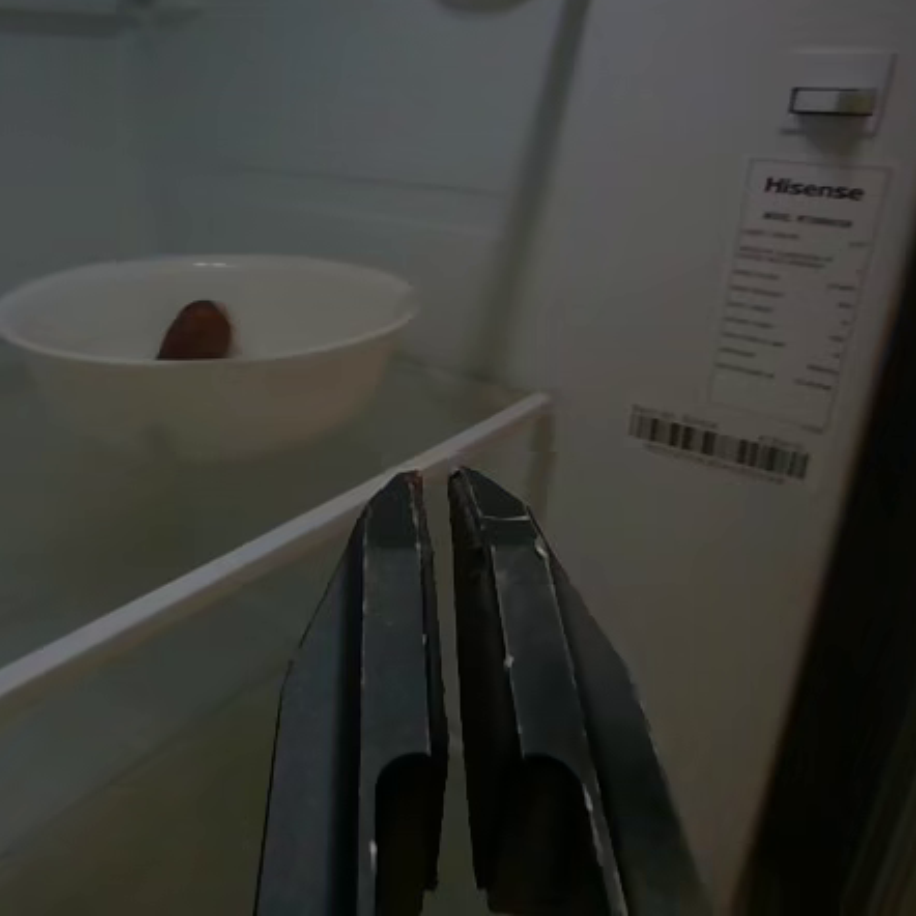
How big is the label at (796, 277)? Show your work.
Physical size ≈ 8.8 cm
Edges: (768, 413), (820, 166)
Apparent size = sqrt((820 - 768)^2 + (413 - 166)^2) = 252 px
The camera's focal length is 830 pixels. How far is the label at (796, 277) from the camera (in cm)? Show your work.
Depth = focal length * physical size / apparent size = 830 * 8.8 / 252 = 29.0 cm
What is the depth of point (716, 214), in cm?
28.6
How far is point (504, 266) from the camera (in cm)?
35.1
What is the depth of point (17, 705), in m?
0.192
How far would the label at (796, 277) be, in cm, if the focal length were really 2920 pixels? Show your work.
Depth = focal length * physical size / apparent size = 2920 * 8.8 / 252 = 102.0 cm
